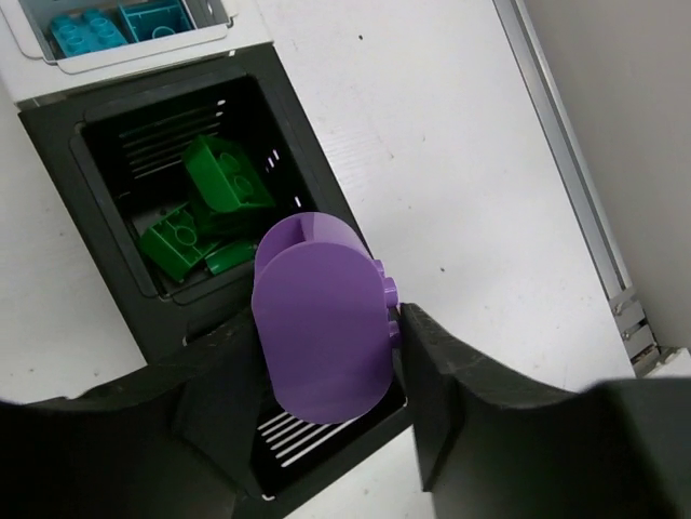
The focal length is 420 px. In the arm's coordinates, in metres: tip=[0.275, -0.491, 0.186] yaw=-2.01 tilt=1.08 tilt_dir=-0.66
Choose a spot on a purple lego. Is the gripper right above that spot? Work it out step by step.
Purple lego: pixel (322, 296)
Where the gripper would land: (331, 311)
Gap right in the image ≈ -0.010 m
Gap up in the image ≈ 0.003 m
Image right, in the arm's axes = (cos(yaw), sin(yaw)) = (cos(-2.01), sin(-2.01)) = (-0.425, -0.905)
Image up, in the arm's axes = (-sin(yaw), cos(yaw)) = (0.905, -0.425)
Move = gap right × image right + gap up × image up = -0.010 × (-0.425, -0.905) + 0.003 × (0.905, -0.425) = (0.007, 0.008) m
New position = tip + move = (0.275, -0.491) + (0.007, 0.008) = (0.282, -0.483) m
Distance to move = √(0.007² + 0.008²) = 0.011 m
Lined up (within 0.02 m)? 0.011 < 0.02, so yes
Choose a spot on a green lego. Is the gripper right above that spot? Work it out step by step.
Green lego: pixel (221, 172)
Where the gripper would land: (331, 311)
Gap right in the image ≈ -0.032 m
Gap up in the image ≈ 0.075 m
Image right, in the arm's axes = (cos(yaw), sin(yaw)) = (cos(-2.01), sin(-2.01)) = (-0.425, -0.905)
Image up, in the arm's axes = (-sin(yaw), cos(yaw)) = (0.905, -0.425)
Move = gap right × image right + gap up × image up = -0.032 × (-0.425, -0.905) + 0.075 × (0.905, -0.425) = (0.081, -0.003) m
New position = tip + move = (0.275, -0.491) + (0.081, -0.003) = (0.356, -0.494) m
Distance to move = √(0.081² + (-0.003)²) = 0.081 m
Lined up (within 0.02 m)? 0.081 ≥ 0.02, so no
